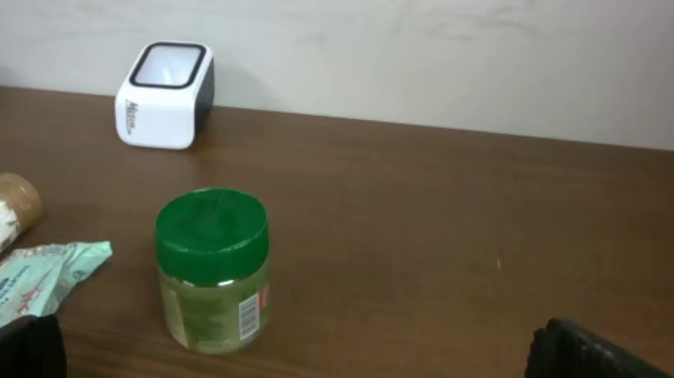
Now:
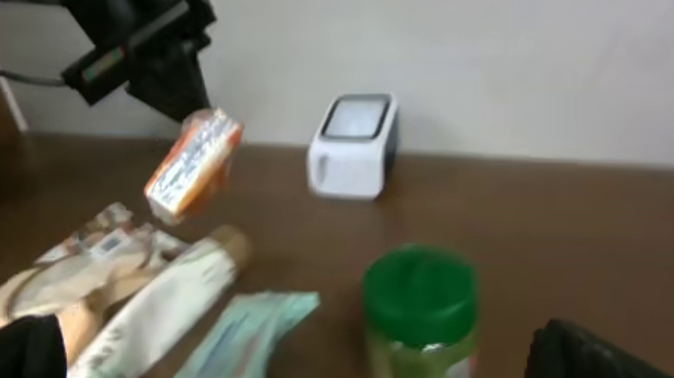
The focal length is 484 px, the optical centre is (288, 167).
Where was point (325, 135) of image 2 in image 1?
[135, 83]
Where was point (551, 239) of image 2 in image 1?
[345, 186]
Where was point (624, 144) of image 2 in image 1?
[410, 105]
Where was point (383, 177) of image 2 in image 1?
[195, 127]
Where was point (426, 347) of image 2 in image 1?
[216, 285]
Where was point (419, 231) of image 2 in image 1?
[227, 181]
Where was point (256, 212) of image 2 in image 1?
[52, 162]
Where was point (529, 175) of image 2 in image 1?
[332, 130]
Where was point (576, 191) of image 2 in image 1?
[370, 145]
